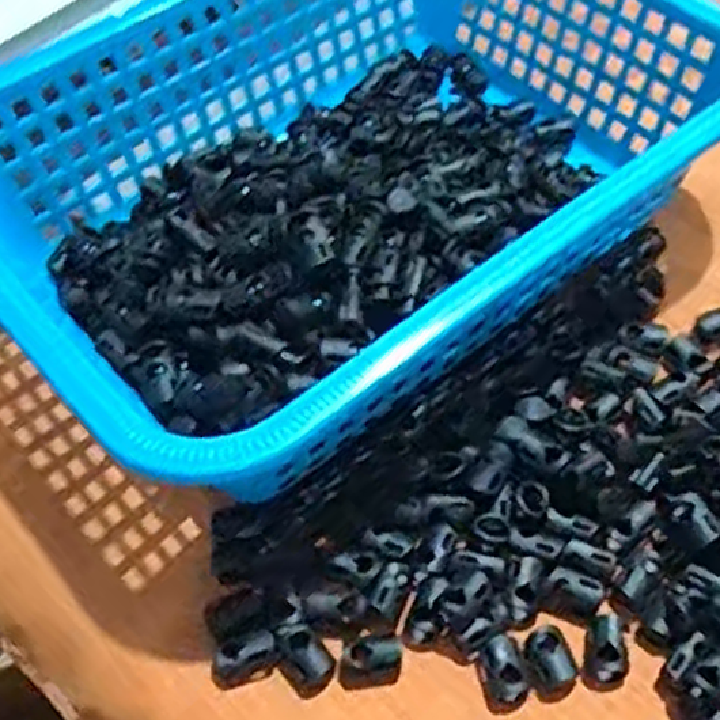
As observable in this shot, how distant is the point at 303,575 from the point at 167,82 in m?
0.232

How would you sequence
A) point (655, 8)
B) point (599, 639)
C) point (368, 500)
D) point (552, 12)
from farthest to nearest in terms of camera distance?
1. point (552, 12)
2. point (655, 8)
3. point (368, 500)
4. point (599, 639)

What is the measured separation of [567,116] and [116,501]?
27.3cm

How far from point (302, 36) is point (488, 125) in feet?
0.328

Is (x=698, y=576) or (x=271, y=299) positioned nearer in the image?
(x=698, y=576)

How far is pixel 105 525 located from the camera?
375 mm

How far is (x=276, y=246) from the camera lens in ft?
1.221

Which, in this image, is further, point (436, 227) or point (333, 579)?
point (436, 227)

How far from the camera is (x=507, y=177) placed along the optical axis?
0.425m

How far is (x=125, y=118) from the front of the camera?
1.465ft

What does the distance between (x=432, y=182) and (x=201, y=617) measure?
0.203 metres

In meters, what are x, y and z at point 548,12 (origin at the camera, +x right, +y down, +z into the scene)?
(0.089, -0.165, 0.467)

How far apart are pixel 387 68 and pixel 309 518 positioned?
25.9cm

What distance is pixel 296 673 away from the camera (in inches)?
13.04

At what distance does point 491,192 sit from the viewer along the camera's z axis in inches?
16.39

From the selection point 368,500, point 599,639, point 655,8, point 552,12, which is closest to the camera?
point 599,639

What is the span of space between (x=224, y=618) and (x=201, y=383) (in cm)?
8.2

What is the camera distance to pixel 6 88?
0.409 metres

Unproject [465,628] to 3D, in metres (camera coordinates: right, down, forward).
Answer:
(0.035, 0.089, 0.328)

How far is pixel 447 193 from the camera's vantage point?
1.400 feet

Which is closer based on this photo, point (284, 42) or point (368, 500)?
point (368, 500)

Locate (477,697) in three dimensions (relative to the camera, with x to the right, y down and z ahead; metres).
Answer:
(0.039, 0.111, 0.324)

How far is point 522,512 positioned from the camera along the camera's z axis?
346 millimetres
